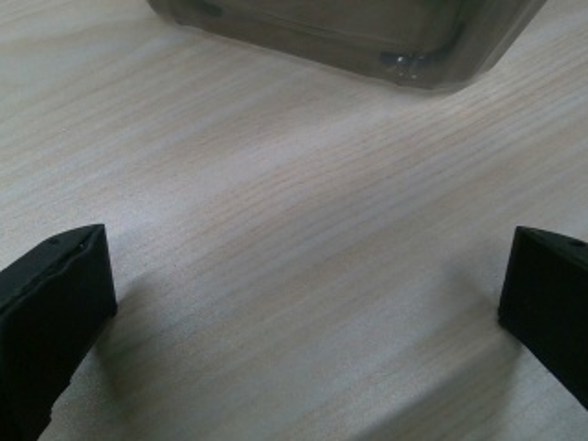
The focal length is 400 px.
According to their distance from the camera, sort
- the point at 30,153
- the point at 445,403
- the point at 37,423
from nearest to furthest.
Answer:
the point at 37,423 → the point at 445,403 → the point at 30,153

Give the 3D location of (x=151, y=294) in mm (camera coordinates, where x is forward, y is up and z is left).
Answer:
(103, -20, 38)

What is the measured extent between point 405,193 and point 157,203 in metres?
0.073

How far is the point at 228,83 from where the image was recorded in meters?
0.133

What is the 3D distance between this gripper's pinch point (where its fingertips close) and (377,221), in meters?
0.022

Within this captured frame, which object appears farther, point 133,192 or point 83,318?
point 133,192

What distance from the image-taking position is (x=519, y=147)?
0.128 metres

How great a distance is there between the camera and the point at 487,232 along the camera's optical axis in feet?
0.380

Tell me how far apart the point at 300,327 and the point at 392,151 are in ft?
0.200

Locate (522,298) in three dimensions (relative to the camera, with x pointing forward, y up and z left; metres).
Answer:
(0.085, -0.016, -0.047)

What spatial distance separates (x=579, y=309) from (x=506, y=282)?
0.70 inches

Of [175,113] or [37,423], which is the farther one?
[175,113]

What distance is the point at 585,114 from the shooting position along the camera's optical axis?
135 mm

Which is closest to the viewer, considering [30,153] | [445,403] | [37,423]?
[37,423]

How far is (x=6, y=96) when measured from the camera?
12.7cm

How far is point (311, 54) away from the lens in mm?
139

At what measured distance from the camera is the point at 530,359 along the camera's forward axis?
0.336 feet

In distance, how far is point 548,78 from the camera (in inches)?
5.54

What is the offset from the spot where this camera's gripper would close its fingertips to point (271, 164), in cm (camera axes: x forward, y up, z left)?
(0.7, 2.5, 1.0)

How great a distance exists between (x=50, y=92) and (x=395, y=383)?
138 mm

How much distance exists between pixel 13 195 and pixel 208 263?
2.47 inches

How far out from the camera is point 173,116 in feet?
0.415

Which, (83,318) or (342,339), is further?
(342,339)

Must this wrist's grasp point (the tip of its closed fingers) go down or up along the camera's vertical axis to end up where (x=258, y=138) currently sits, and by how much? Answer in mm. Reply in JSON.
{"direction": "up", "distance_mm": 33}

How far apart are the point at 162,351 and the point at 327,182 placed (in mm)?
65

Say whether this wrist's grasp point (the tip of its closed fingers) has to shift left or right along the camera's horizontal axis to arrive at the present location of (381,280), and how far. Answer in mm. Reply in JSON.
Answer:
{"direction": "right", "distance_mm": 21}

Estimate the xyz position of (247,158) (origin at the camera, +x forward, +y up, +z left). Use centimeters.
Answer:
(12.2, 1.9, 1.4)
